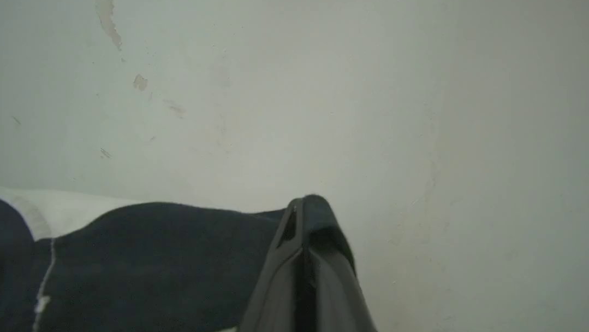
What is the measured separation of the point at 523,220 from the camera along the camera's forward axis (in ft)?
0.923

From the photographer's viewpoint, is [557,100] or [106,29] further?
[106,29]

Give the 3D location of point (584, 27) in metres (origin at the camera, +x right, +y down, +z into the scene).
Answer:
(0.293, -0.140, 0.244)

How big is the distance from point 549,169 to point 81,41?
538mm

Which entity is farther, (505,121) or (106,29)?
(106,29)

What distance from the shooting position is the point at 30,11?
310 mm

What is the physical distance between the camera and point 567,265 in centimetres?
28.5

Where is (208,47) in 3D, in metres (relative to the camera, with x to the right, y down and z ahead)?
(-0.093, -0.128, 0.297)

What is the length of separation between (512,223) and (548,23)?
0.693 ft

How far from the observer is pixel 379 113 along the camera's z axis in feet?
0.920

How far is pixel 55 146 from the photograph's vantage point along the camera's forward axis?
12.98 inches

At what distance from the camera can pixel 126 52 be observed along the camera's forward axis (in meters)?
0.305

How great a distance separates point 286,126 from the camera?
294 millimetres

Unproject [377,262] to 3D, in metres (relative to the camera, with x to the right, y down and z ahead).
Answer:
(0.097, 0.114, 0.310)

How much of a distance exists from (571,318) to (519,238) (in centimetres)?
13.9

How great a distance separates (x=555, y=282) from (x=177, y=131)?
1.565 feet

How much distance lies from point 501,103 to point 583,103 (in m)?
0.087

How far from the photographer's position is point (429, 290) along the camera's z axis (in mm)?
309

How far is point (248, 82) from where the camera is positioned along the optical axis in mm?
292

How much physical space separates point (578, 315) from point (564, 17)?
13.76 inches

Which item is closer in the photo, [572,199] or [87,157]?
[572,199]
